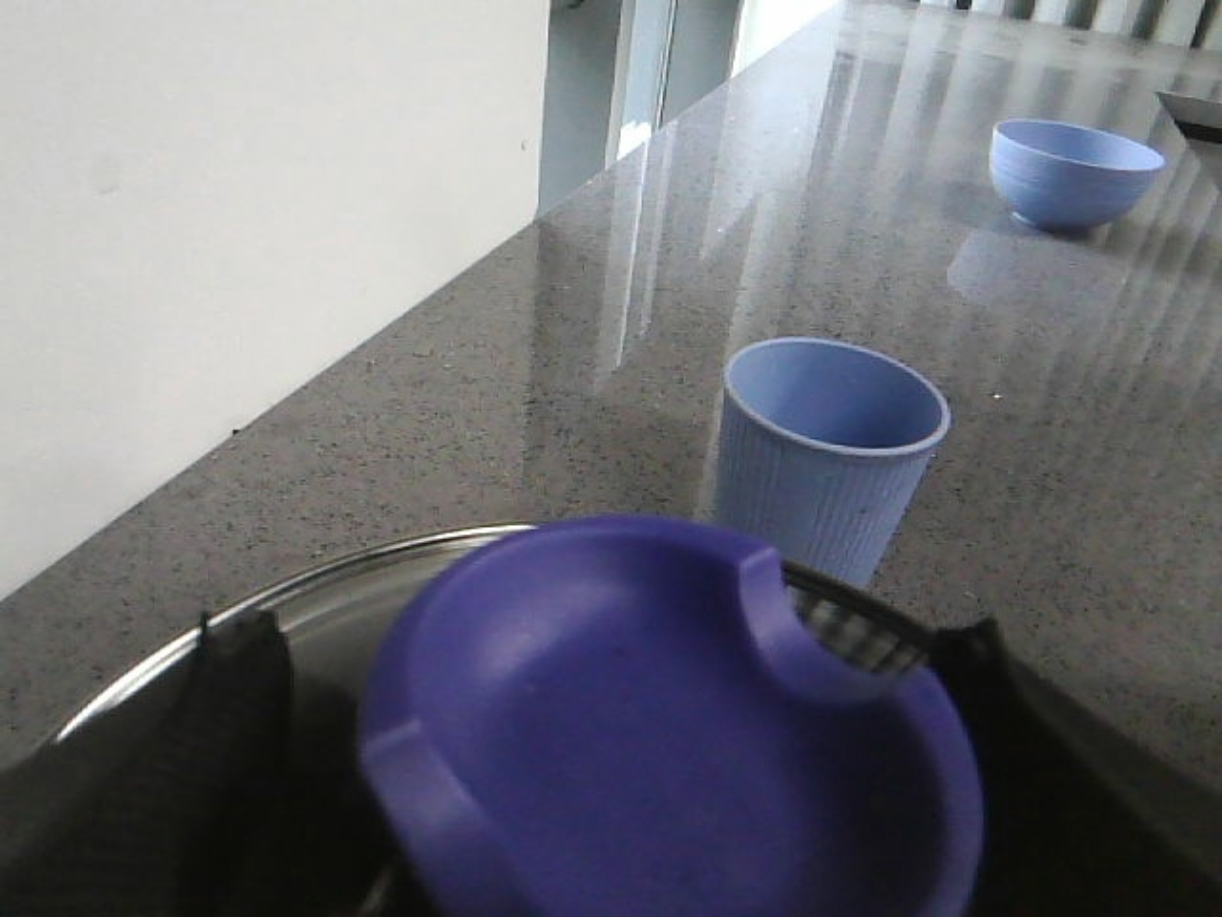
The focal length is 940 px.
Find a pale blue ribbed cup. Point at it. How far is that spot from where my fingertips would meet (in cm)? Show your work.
Where the fingertips would meet: pixel (608, 688), depth ≈ 11.6 cm
Pale blue ribbed cup: pixel (833, 428), depth ≈ 38.8 cm
Ahead = object depth - fingertip depth = 38.8 - 11.6 = 27.2 cm
Right of the fingertips ≈ 9.2 cm
Down from the fingertips ≈ -3.0 cm
Total distance = √(ahead² + right² + down²) = √(27.2² + 9.2² + (-3.0)²) = 28.9 cm
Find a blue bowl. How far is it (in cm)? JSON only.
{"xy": [1066, 176], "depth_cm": 81.8}
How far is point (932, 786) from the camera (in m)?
0.095
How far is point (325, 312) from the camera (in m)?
0.516
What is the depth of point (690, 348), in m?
0.594
